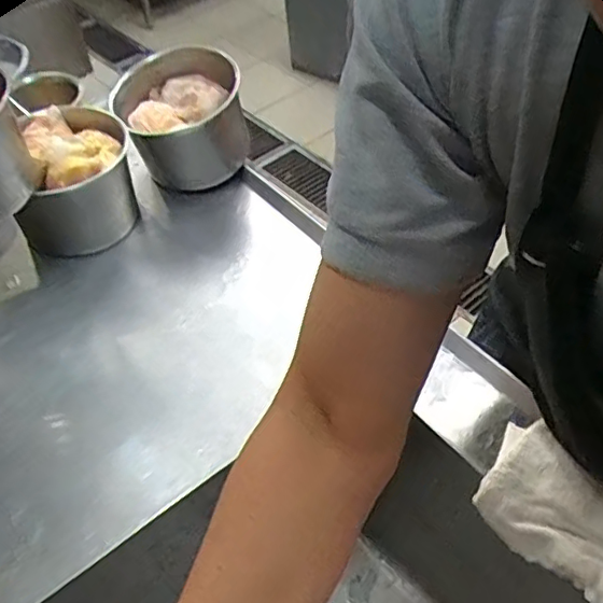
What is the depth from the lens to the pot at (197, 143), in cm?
77.9
